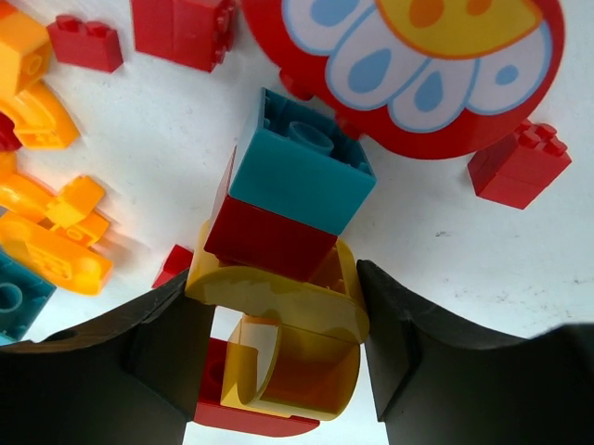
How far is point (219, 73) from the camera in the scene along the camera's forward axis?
0.105 m

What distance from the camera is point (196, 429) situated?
0.437 m

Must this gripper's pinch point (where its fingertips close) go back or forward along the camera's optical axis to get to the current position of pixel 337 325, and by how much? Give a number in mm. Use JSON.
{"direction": "back", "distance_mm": 31}

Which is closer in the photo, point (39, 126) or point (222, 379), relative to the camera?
point (39, 126)

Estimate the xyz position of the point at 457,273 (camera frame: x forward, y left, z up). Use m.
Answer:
(0.158, -0.069, -0.020)

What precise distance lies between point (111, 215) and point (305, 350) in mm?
104

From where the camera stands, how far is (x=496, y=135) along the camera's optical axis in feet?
0.246

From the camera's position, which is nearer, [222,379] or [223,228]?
[223,228]

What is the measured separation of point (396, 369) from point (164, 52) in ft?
0.313

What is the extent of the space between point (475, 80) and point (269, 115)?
0.056m

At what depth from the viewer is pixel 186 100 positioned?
0.113m

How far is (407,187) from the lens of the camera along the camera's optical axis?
12.7 centimetres

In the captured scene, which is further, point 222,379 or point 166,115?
point 222,379

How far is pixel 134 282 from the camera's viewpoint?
0.655ft

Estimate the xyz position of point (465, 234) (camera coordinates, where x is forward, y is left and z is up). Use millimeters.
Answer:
(139, -64, -2)

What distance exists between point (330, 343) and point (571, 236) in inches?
3.85

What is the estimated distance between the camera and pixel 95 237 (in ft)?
0.512

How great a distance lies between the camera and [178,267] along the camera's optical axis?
0.170 m

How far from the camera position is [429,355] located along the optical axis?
0.066 meters

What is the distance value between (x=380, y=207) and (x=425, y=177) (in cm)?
2.0

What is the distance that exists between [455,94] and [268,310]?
78 mm

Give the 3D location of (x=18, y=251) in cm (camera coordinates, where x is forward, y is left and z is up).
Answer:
(16.1, 12.6, -1.1)

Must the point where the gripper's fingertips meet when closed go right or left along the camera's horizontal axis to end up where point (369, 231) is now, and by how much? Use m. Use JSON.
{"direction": "right", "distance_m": 0.034}

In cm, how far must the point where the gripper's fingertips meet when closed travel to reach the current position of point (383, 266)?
4.4

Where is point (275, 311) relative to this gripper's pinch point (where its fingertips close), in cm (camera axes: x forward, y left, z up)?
(-3.6, 0.2, -1.0)

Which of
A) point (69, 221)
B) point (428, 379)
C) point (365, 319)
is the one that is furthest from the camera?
point (69, 221)

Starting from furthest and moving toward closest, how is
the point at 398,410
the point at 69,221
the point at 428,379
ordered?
the point at 69,221
the point at 398,410
the point at 428,379
